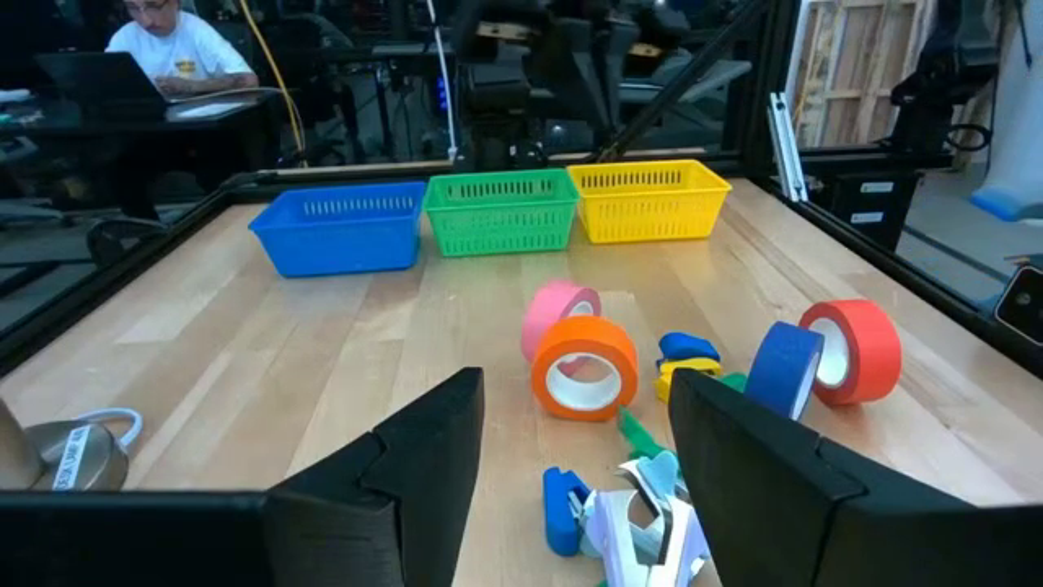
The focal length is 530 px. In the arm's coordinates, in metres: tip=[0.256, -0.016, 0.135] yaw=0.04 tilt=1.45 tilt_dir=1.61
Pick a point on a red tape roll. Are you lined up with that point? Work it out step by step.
Red tape roll: at (859, 366)
Where the gripper would land if lowered straight down: below the picture
Error right in the picture ~ 0.173 m
Error up in the picture ~ 0.155 m
Picture right, in the arm's axes = (cos(yaw), sin(yaw)) = (cos(0.04), sin(0.04)) = (0.999, 0.040)
Picture up, in the arm's axes = (-sin(yaw), cos(yaw)) = (-0.040, 0.999)
Move = error right * picture right + error up * picture up = 0.173 * (0.999, 0.040) + 0.155 * (-0.040, 0.999) = (0.167, 0.162) m
Target = tip + move = (0.256, -0.016) + (0.167, 0.162) = (0.423, 0.146) m
Distance to move = sqrt(0.167**2 + 0.162**2) = 0.233 m
Lined up (within 0.02 m)? 0.233 >= 0.02, so no
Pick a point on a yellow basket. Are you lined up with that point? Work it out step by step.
Yellow basket: at (649, 201)
Where the gripper would land if lowered straight down: below the picture
Error right in the picture ~ 0.108 m
Error up in the picture ~ 0.416 m
Picture right, in the arm's axes = (cos(yaw), sin(yaw)) = (cos(0.04), sin(0.04)) = (0.999, 0.040)
Picture up, in the arm's axes = (-sin(yaw), cos(yaw)) = (-0.040, 0.999)
Move = error right * picture right + error up * picture up = 0.108 * (0.999, 0.040) + 0.416 * (-0.040, 0.999) = (0.091, 0.420) m
Target = tip + move = (0.256, -0.016) + (0.091, 0.420) = (0.347, 0.404) m
Distance to move = sqrt(0.091**2 + 0.420**2) = 0.430 m
Lined up (within 0.02 m)? 0.430 >= 0.02, so no
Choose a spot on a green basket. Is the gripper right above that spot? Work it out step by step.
Green basket: at (497, 212)
Where the gripper would land if lowered straight down: below the picture
Error right in the picture ~ -0.040 m
Error up in the picture ~ 0.391 m
Picture right, in the arm's axes = (cos(yaw), sin(yaw)) = (cos(0.04), sin(0.04)) = (0.999, 0.040)
Picture up, in the arm's axes = (-sin(yaw), cos(yaw)) = (-0.040, 0.999)
Move = error right * picture right + error up * picture up = -0.040 * (0.999, 0.040) + 0.391 * (-0.040, 0.999) = (-0.056, 0.389) m
Target = tip + move = (0.256, -0.016) + (-0.056, 0.389) = (0.200, 0.373) m
Distance to move = sqrt((-0.056)**2 + 0.389**2) = 0.393 m
Lined up (within 0.02 m)? 0.393 >= 0.02, so no
